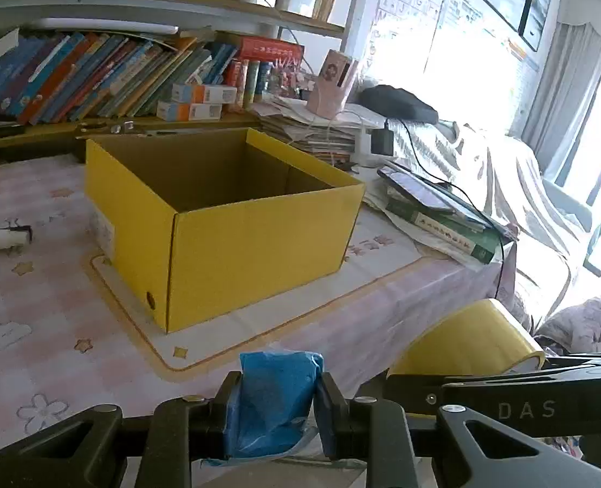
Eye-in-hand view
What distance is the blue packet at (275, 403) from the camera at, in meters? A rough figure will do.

About 0.13 meters.

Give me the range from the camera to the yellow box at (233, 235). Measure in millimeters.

Roughly 327 millimeters from the viewpoint.

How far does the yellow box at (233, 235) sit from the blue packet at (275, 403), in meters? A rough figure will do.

Roughly 0.21 meters.

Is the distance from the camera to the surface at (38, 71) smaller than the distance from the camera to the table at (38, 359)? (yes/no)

No.

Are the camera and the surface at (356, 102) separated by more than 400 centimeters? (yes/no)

No.

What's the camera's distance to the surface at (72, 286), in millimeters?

Approximately 351 millimeters.

